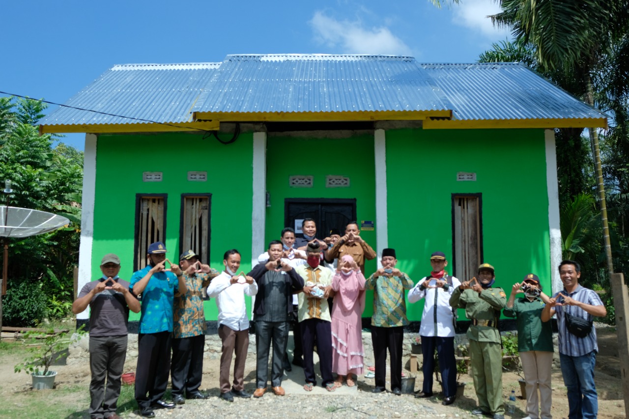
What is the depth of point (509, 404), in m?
6.012
